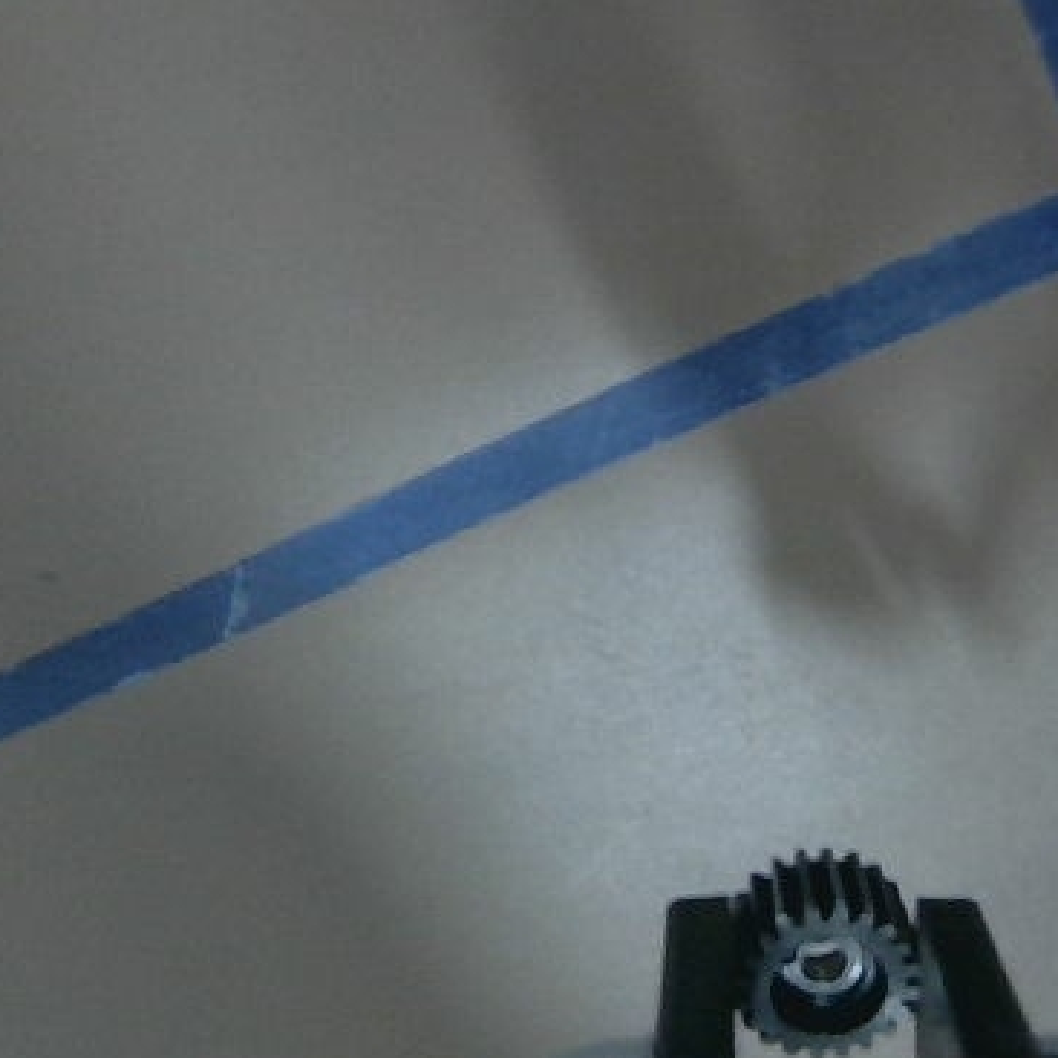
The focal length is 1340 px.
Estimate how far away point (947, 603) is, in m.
0.191
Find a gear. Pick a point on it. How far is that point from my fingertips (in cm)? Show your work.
Where the fingertips would meet: at (822, 984), depth ≈ 16.0 cm
Gear: at (828, 947), depth ≈ 15.9 cm
Forward = object depth − fingertip depth = 15.9 − 16.0 = -0.1 cm
Right of the fingertips ≈ 0.1 cm
Down from the fingertips ≈ -0.5 cm
Straight-line distance = √(forward² + right² + down²) = √((-0.1)² + 0.1² + (-0.5)²) = 0.5 cm
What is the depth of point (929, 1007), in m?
0.144
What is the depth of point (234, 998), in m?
0.225
